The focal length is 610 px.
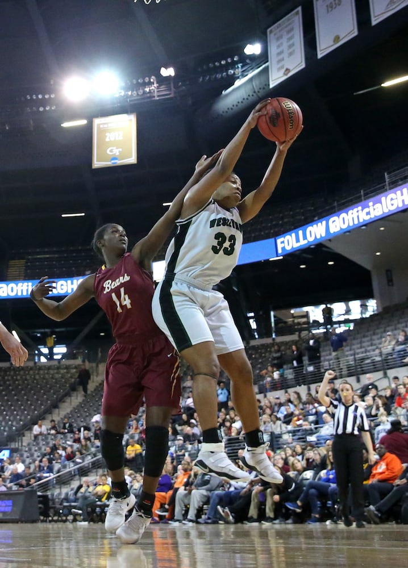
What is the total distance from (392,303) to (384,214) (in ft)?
19.5

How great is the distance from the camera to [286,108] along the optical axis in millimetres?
3699

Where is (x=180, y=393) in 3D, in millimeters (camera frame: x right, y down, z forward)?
(-156, 726, 4000)

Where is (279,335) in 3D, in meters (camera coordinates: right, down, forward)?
(3.31, 2.26, 26.67)

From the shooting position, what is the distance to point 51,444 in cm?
1948

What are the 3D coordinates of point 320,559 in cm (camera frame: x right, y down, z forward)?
(44, 104, 228)

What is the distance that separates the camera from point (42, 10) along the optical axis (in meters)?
21.5

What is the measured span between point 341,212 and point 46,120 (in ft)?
40.4

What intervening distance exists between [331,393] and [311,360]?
6.32 m

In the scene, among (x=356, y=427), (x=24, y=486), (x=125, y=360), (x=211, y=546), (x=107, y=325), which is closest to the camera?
(x=211, y=546)

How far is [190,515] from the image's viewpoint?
1004 cm

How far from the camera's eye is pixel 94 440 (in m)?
17.7

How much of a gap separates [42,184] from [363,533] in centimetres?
2257

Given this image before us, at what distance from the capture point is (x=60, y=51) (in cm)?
2292

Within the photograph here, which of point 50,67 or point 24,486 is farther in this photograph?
point 50,67

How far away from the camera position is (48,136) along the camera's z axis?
24.1 metres

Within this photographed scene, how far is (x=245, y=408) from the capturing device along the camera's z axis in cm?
373

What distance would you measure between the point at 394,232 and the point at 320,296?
9.19m

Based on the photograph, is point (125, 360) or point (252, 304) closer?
point (125, 360)

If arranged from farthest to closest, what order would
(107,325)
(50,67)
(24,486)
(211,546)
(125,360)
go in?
(107,325) > (50,67) > (24,486) > (125,360) > (211,546)

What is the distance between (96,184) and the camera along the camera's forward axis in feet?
83.1

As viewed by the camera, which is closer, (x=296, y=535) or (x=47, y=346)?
(x=296, y=535)

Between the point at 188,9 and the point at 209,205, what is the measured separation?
1944 centimetres
